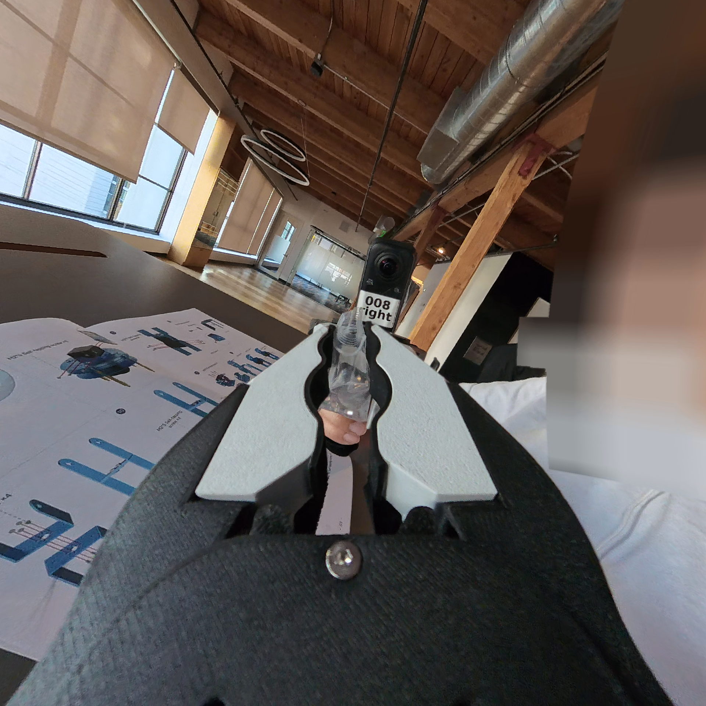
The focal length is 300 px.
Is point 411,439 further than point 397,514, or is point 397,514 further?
point 397,514

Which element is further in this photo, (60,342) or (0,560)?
(60,342)

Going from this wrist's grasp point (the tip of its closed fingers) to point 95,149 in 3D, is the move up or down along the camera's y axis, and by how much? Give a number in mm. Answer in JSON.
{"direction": "up", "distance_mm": 2418}

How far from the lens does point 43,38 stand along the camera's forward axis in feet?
8.653

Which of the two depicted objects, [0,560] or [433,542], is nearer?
[433,542]

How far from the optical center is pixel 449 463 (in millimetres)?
70

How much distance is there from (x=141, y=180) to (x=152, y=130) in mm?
868

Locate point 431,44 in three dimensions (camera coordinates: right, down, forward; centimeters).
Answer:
(69.3, -272.3, 261.6)

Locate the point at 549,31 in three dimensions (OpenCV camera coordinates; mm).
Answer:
(903, -1475, 1359)

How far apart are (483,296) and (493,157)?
2.491 m

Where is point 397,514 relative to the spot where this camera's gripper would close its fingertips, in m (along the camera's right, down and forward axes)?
(0.037, 0.149, 0.093)

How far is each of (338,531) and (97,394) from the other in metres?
0.196

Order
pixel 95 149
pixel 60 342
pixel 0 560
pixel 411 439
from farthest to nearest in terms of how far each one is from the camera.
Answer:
1. pixel 95 149
2. pixel 60 342
3. pixel 0 560
4. pixel 411 439

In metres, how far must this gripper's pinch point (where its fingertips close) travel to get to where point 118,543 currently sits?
0.117

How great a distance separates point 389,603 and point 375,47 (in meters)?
4.274

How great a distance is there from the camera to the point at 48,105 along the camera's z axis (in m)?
2.911

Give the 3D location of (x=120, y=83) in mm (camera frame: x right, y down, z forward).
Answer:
(-2691, -3126, 3433)

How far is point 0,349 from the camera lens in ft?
0.650

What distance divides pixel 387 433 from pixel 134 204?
645.5 cm

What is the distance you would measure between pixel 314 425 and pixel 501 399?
1.235ft

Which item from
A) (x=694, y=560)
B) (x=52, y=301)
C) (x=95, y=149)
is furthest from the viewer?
(x=95, y=149)

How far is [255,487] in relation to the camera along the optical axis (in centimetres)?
6.5

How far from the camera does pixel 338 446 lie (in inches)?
10.87

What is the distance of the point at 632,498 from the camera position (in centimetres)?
22.8

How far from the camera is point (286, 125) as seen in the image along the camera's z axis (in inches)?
195.44

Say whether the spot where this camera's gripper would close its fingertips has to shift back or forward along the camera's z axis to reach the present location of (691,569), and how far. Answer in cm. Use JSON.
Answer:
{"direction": "forward", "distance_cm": 3.2}

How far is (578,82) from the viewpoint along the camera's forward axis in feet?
5.911
